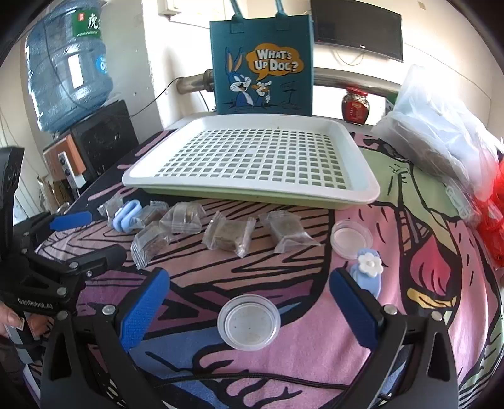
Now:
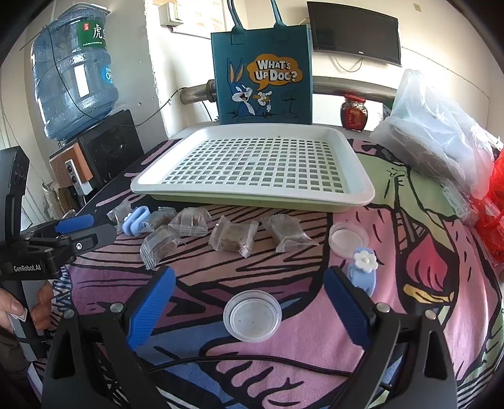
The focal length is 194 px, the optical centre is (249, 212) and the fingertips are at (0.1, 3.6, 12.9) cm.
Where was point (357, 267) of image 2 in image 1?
[362, 271]
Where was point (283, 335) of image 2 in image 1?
[281, 343]
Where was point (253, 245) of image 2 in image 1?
[250, 244]
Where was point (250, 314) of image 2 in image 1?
[246, 319]
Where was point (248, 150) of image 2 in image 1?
[245, 142]
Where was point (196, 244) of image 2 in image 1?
[189, 242]
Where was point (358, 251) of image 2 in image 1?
[363, 253]
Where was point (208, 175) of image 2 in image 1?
[203, 167]
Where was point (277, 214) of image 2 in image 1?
[275, 210]
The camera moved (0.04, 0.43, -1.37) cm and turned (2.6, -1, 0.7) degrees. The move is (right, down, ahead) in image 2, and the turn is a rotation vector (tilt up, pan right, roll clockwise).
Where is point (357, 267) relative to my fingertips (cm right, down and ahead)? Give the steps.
Match in image 1: (362, 271)
Lens distortion: large, but it mostly cancels out here
With the camera's turn undone = (362, 271) rotated by (-2.6, 1, -0.7) degrees = (369, 280)
Disparity in y = 280 - 267 = 13 px
Pixels from centre = 280 - 212 = 68 px
Depth = (focal length * move down - pixels from centre * move ahead) / disparity = (194 * 0.43 - 68 * (-1.37)) / 13 = (83.42 - (-93.16)) / 13 = 176.58 / 13 = 13.6 cm
Right of the camera ≈ 8.8 cm
Down from the camera ≈ 4.5 cm
From the fingertips = (right, down, depth) - fingertips = (8.8, 4.5, 13.6) - (0.1, 3.6, 12.9) = (8.7, 0.9, 0.7) cm
Between the fingers? no
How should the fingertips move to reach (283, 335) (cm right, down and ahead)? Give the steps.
Match in image 1: (281, 343)
Lens distortion: too large to triangulate
Depth by eye ≈ 11.7 cm
Right of the camera ≈ 2.4 cm
Down from the camera ≈ 8.8 cm
From the fingertips = (right, down, depth) - fingertips = (2.4, 8.8, 11.7) - (0.1, 3.6, 12.9) = (2.3, 5.2, -1.2) cm
Between the fingers? no
